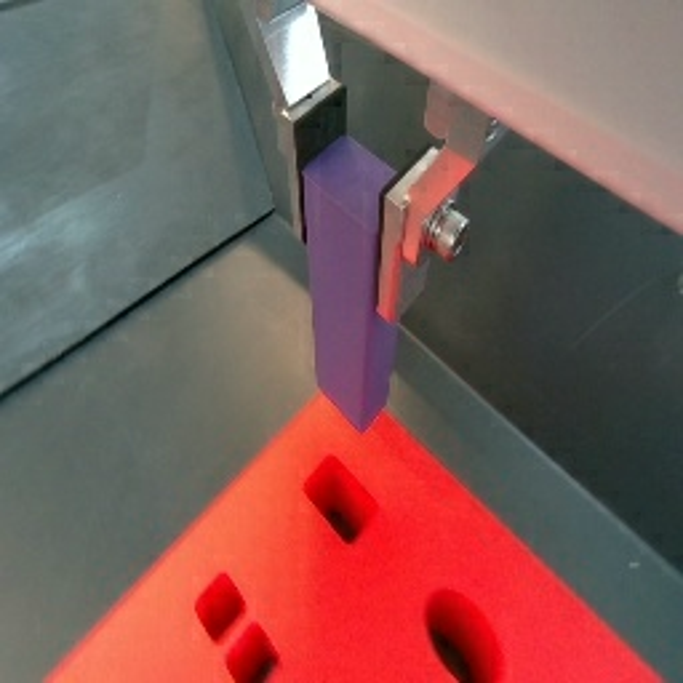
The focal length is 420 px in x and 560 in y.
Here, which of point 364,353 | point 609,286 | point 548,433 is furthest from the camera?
point 548,433

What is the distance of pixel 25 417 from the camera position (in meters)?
0.305

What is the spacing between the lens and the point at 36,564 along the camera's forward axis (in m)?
0.251

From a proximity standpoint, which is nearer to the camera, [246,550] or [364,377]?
[364,377]

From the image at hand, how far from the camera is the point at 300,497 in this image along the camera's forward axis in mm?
219

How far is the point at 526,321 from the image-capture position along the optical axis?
274 millimetres

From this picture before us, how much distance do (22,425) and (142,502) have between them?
11.3 cm

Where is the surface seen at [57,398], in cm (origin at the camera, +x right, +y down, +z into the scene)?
(-21.1, 3.3, 31.4)

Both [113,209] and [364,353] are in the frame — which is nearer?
[364,353]

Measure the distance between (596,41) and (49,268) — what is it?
0.384 meters

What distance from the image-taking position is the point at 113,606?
23.8 cm

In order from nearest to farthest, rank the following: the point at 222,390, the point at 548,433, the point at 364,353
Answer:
the point at 364,353, the point at 548,433, the point at 222,390

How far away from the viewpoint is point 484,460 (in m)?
0.284

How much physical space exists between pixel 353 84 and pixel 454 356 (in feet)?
0.595

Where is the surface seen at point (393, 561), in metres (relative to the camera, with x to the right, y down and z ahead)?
(0.029, 0.080, 0.202)

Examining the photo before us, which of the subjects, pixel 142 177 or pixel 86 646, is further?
pixel 142 177

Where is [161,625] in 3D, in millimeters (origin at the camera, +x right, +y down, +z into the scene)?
(-78, 97, 188)

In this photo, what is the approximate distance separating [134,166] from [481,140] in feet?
1.169

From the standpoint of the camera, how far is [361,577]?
0.198m

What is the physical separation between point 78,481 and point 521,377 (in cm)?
30.6

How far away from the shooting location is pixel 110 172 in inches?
14.20

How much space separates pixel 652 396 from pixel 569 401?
0.144 feet

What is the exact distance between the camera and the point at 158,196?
378 mm
